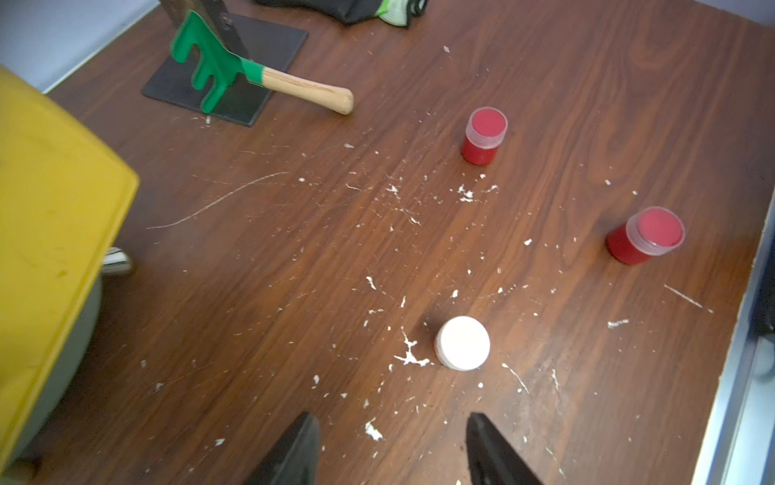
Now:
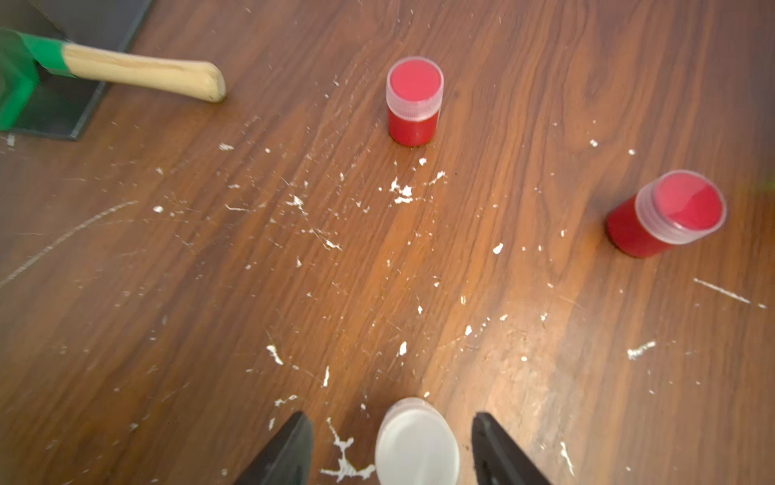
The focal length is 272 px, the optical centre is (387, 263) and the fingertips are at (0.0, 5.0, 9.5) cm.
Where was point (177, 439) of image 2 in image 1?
[306, 321]
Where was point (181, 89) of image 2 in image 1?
[326, 104]
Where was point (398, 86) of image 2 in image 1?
[476, 124]
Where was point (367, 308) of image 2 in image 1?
[433, 265]
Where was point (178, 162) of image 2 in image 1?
[316, 151]
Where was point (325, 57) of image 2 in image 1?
[422, 94]
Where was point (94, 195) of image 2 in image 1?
[260, 164]
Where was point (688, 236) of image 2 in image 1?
[657, 250]
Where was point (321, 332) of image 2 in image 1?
[402, 274]
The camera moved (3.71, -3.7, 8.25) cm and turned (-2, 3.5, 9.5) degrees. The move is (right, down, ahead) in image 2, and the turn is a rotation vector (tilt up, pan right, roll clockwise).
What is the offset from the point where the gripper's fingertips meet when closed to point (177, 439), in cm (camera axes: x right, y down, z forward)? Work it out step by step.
Same point in image 1: (306, 321)
Lens distortion: small
Corrected for the turn = (306, 321) rotated by (2, -3.5, -9.5) degrees = (298, 326)
Disparity in x = 298 - 177 = 121 px
Pixels from centre = 298 - 387 = -89 px
Depth = (focal length * move right - pixels from centre * move ahead) / disparity = (272 * 3.71 - (-89) * 8.25) / 121 = (1009.12 - (-734.25)) / 121 = 1743.37 / 121 = 14.4 cm
Right of the camera ≈ -11.2 cm
Down from the camera ≈ 8.7 cm
Offset = (right, down, depth) - fingertips = (-11.2, 8.7, 14.4) - (0.0, 5.0, 9.5) = (-11.2, 3.7, 4.9) cm
If I closed now, would that point be between the fingertips? no
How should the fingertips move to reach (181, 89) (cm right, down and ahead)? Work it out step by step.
Same point in image 1: (326, 104)
Lens distortion: small
Corrected for the turn = (326, 104) rotated by (2, -3.5, -9.5) degrees = (279, 102)
Disparity in x = 279 - 181 = 98 px
Pixels from centre = 279 - 387 = -108 px
Depth = (focal length * move right - pixels from centre * move ahead) / disparity = (272 * 3.71 - (-108) * 8.25) / 98 = (1009.12 - (-891)) / 98 = 1900.12 / 98 = 19.4 cm
Right of the camera ≈ -14.8 cm
Down from the camera ≈ -11.6 cm
Offset = (right, down, depth) - fingertips = (-14.8, -11.6, 19.4) - (0.0, 5.0, 9.5) = (-14.8, -16.6, 9.9) cm
If I closed now, would that point be between the fingertips? no
